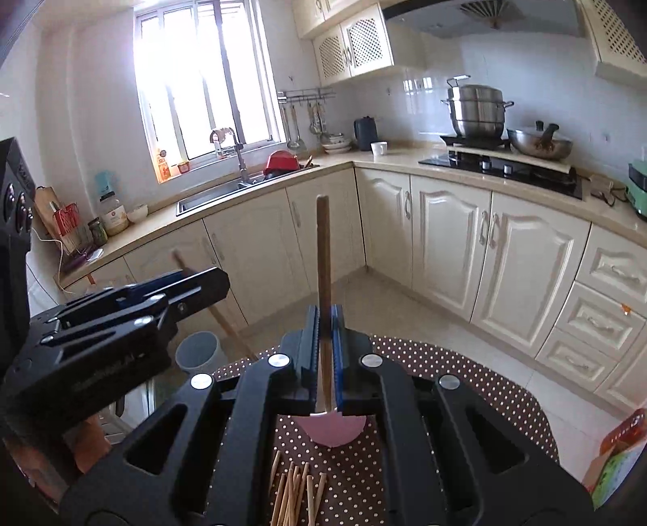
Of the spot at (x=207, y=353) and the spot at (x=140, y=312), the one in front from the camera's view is the spot at (x=140, y=312).
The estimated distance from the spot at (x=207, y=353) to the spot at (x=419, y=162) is 1.4 meters.
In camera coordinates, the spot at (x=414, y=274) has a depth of 1.3 meters.
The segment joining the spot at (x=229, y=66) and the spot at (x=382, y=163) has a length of 1.3 meters.
